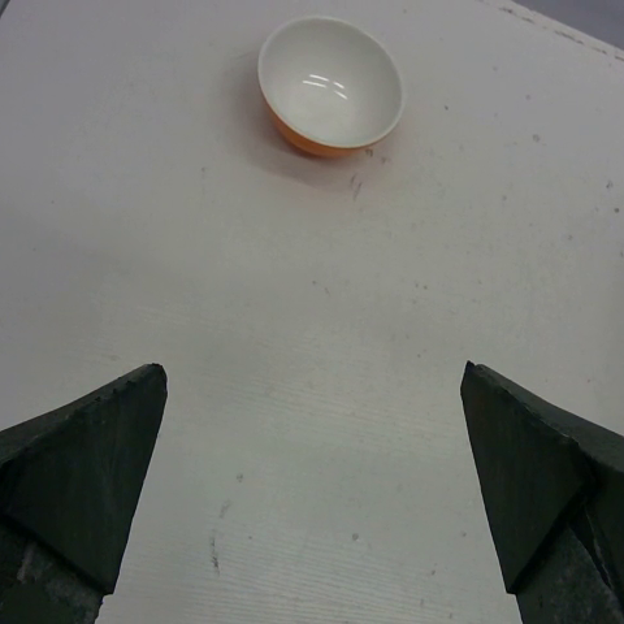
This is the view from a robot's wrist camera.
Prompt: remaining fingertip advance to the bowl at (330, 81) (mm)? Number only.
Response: 367

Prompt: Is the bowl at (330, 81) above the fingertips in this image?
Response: yes

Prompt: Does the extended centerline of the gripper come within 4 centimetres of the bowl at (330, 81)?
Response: no

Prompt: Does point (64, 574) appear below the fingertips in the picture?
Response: yes

